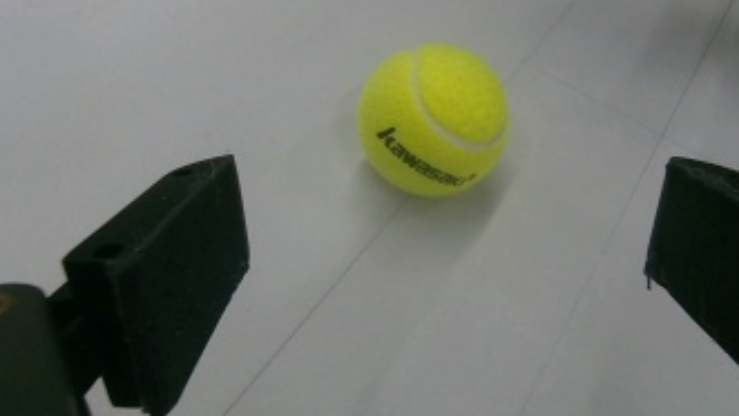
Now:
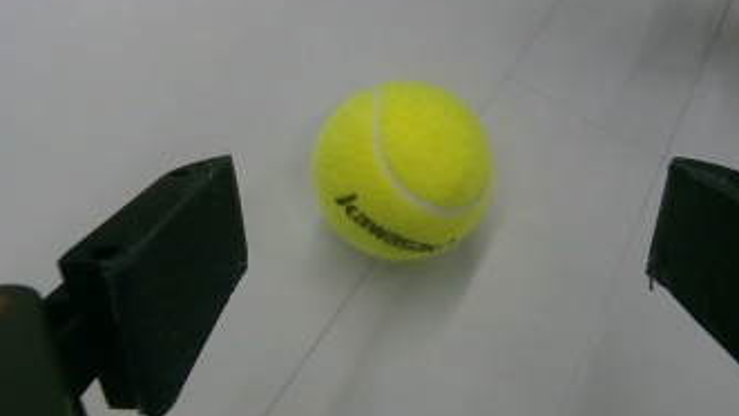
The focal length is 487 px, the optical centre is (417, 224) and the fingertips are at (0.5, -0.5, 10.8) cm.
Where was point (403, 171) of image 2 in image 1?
[435, 107]
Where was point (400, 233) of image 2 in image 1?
[430, 162]
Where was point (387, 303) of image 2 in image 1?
[412, 237]
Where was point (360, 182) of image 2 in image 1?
[399, 116]
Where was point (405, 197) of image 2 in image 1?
[435, 130]
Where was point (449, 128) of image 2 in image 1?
[474, 77]
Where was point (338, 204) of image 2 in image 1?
[379, 138]
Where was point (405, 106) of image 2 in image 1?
[438, 57]
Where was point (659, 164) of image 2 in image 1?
[658, 140]
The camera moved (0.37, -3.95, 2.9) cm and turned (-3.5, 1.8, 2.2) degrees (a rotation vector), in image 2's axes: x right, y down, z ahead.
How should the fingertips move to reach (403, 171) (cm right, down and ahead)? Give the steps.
Same point in image 1: (435, 107)
Lens distortion: small
Corrected for the turn = (435, 107) rotated by (3.5, -1.8, -2.2) degrees = (415, 75)
Parallax in y = 75 - 171 = -96 px
Pixels from centre = 75 - 224 = -149 px
Depth = (focal length · move down - pixels from centre · move ahead) / parallax = (487 · (-3.95) - (-149) · 2.9) / (-96) = (-1923.65 - (-432.1)) / (-96) = -1491.55 / (-96) = 15.5 cm
Right of the camera = (x - centre x) · depth / focal length = (403 - 417) · 15.5 / 487 = -0.4 cm
Down from the camera = (y - centre y) · depth / focal length = (171 - 224) · 15.5 / 487 = -1.7 cm
Offset = (right, down, depth) - fingertips = (-0.4, -1.7, 15.5) - (0.5, -0.5, 10.8) = (-0.9, -1.2, 4.7) cm
Would closing now pinch that exact spot? no
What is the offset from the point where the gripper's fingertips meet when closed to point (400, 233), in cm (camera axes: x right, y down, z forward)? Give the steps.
Same point in image 1: (430, 162)
Lens distortion: small
Corrected for the turn = (430, 162) rotated by (3.5, -1.8, -2.2) degrees = (412, 131)
Parallax in y = 131 - 233 = -102 px
Pixels from centre = 131 - 224 = -93 px
Depth = (focal length · move down - pixels from centre · move ahead) / parallax = (487 · (-3.95) - (-93) · 2.9) / (-102) = (-1923.65 - (-269.7)) / (-102) = -1653.95 / (-102) = 16.2 cm
Right of the camera = (x - centre x) · depth / focal length = (400 - 417) · 16.2 / 487 = -0.6 cm
Down from the camera = (y - centre y) · depth / focal length = (233 - 224) · 16.2 / 487 = 0.3 cm
Offset = (right, down, depth) - fingertips = (-0.6, 0.3, 16.2) - (0.5, -0.5, 10.8) = (-1.1, 0.8, 5.4) cm
Would closing now pinch that exact spot? no
